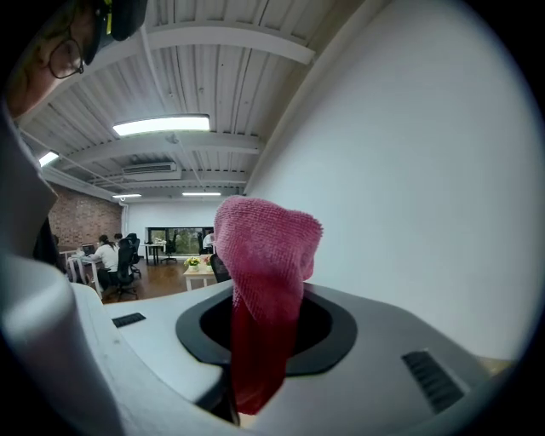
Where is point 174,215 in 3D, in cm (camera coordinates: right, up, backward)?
(-348.1, 2.4, -416.9)

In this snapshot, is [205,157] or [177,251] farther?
[177,251]

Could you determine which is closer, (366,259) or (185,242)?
(366,259)

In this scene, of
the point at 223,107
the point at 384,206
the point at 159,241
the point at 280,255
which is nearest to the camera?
the point at 280,255

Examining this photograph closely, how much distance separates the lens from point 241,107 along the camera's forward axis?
1577mm

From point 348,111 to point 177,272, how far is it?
460.4 cm

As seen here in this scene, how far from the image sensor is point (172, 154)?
2.445m

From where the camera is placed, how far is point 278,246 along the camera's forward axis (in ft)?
0.204

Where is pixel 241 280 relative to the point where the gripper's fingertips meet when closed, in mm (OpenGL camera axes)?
(-7, 19, 44)

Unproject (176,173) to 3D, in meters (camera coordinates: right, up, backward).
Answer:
(-2.383, 1.101, -2.832)

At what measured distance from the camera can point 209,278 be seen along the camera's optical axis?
140.2 cm

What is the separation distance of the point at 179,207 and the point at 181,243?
137.1cm

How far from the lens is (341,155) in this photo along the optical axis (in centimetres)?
78.6

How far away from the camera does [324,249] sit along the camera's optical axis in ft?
3.123

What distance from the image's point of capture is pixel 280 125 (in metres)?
1.516

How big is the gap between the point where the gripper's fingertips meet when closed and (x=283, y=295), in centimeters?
4.6

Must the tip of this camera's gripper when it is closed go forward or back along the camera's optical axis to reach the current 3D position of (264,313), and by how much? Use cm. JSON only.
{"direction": "back", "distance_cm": 4.4}

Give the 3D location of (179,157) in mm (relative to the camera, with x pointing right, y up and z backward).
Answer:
(-2204, 1426, -2642)

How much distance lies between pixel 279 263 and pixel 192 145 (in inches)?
101.55

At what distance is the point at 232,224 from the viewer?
0.069 metres

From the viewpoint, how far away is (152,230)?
3.879 meters

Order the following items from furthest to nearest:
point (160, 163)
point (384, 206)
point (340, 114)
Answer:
point (160, 163)
point (340, 114)
point (384, 206)

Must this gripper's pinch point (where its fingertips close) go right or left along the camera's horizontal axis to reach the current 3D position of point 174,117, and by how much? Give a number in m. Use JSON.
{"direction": "left", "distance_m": 0.881}

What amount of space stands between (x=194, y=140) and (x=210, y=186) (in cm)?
270.3

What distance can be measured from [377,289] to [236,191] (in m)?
4.771

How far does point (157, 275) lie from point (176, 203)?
2.603m

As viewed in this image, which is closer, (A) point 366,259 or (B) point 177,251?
(A) point 366,259
